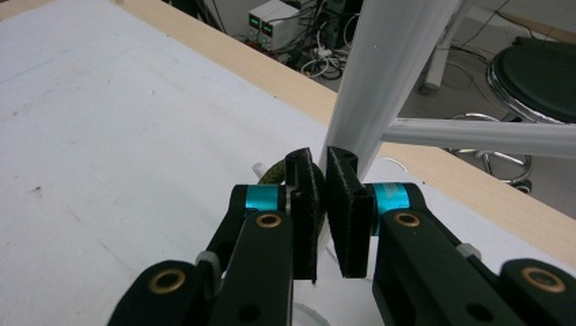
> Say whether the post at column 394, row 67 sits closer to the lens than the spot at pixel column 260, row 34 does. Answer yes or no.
Yes.
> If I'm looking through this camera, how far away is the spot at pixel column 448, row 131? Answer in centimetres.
About 7.9 centimetres from the camera.
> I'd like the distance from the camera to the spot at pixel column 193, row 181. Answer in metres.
Around 0.292 metres.
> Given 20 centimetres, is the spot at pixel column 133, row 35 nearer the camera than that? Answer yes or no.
No.
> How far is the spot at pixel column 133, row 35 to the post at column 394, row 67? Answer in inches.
Looks like 18.0 inches.
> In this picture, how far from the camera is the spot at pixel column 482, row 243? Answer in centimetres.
Roughly 27.9 centimetres.
